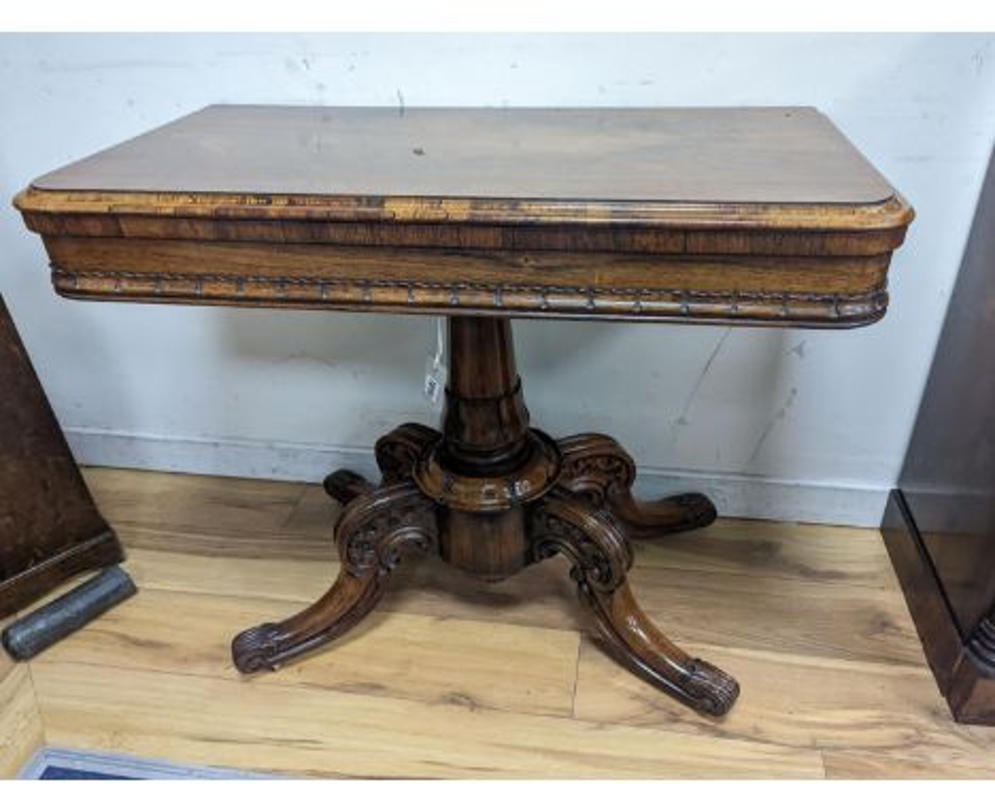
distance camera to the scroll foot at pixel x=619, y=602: 5 ft
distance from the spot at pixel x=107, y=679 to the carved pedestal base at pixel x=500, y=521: 2 ft
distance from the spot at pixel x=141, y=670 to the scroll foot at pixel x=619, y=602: 2 ft
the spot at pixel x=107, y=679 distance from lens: 5 ft
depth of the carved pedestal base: 5 ft
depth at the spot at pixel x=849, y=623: 5 ft
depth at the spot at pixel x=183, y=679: 5 ft
